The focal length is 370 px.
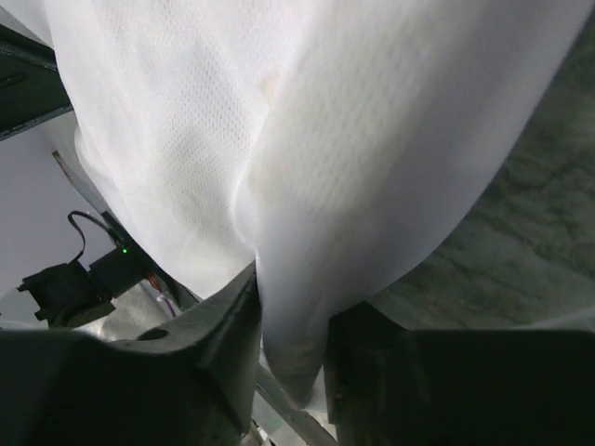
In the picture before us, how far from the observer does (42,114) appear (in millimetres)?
203

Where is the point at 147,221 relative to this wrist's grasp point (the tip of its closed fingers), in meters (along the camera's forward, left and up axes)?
(0.012, 0.065, 0.018)

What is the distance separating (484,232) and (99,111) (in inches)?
5.71

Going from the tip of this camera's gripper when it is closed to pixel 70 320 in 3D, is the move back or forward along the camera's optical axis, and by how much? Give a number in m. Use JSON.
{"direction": "forward", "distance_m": 0.317}

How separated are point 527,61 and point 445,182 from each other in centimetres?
2.5

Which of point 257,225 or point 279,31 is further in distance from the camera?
point 257,225

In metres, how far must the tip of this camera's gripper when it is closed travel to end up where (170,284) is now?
0.402

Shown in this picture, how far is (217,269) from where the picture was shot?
16.5 centimetres

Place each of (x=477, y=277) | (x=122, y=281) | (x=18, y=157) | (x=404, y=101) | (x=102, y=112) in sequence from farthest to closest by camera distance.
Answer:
(x=18, y=157) > (x=122, y=281) > (x=102, y=112) > (x=477, y=277) > (x=404, y=101)

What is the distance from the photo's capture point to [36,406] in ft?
0.099

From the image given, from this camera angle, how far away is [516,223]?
0.077 m

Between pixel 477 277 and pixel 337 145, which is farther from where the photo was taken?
pixel 477 277

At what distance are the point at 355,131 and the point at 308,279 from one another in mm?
41

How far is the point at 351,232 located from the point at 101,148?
12.7 centimetres

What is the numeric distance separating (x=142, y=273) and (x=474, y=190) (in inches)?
21.42

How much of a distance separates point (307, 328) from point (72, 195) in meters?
0.794

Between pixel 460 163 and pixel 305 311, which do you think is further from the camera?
pixel 305 311

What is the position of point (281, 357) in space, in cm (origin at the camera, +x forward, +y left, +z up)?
(11.5, 0.7, -4.3)

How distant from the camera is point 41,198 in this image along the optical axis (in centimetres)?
69.8

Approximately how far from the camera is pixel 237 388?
0.090 m

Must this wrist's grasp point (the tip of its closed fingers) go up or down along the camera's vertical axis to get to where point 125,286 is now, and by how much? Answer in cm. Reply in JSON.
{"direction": "down", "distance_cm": 7.6}

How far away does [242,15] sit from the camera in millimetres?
82

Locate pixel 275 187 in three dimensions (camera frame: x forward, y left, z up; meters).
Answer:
(0.088, 0.007, 0.008)

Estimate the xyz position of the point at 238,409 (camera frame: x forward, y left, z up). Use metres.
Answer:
(0.092, 0.017, -0.047)

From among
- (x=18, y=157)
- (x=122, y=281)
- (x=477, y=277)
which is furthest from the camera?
(x=18, y=157)

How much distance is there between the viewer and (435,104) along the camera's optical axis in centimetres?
6.1

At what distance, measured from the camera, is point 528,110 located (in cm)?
6.2
